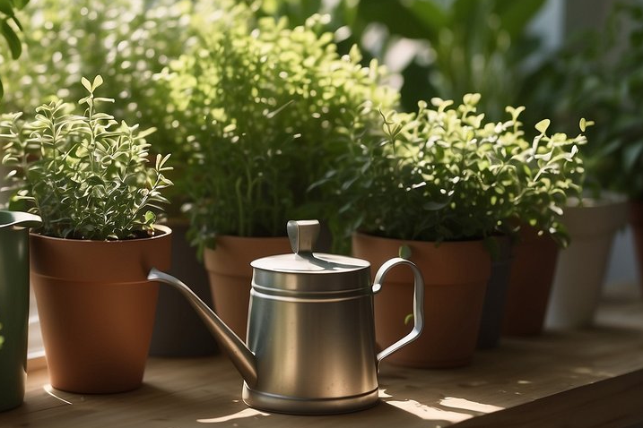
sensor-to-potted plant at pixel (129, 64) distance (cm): 188
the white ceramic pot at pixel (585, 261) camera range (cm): 201
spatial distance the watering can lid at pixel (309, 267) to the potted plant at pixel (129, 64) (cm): 38
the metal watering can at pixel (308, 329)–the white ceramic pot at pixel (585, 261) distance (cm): 55
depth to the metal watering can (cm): 160
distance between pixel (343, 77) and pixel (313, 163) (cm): 10
